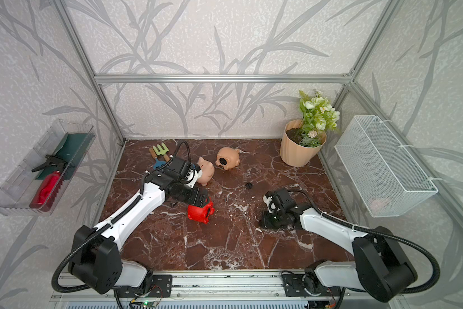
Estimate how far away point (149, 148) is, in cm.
118.6
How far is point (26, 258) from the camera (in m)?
0.638
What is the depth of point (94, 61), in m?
0.912
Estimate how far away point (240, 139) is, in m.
1.229
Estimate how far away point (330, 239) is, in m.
0.543
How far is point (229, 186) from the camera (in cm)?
103.3
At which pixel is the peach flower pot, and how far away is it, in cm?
(292, 152), 99.5 cm
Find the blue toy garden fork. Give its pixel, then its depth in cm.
(161, 165), 108.9 cm
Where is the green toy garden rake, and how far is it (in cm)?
(164, 150), 115.8 cm
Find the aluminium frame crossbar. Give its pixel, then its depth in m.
(327, 78), 0.952 m
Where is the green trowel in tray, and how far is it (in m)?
(69, 150), 0.757 m
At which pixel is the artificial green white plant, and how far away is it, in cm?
(320, 116), 88.8 cm
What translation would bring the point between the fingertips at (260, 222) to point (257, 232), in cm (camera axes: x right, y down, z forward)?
-1.3, 3.9, -1.3
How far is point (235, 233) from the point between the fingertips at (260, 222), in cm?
11.5
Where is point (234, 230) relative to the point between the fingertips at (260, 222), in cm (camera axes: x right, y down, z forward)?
-11.3, 3.2, -1.2
